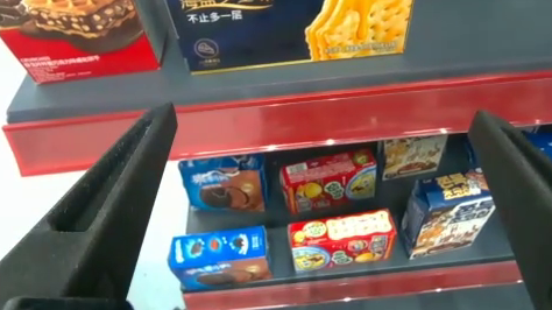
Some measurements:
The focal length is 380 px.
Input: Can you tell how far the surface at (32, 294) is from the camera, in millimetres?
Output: 70 mm
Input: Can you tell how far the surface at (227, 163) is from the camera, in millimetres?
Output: 547 mm
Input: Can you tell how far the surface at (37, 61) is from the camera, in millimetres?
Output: 267 mm
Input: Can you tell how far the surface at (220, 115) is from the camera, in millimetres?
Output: 254 mm
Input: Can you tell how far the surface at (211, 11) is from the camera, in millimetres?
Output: 230 mm
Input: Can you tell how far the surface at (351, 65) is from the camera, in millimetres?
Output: 258 mm
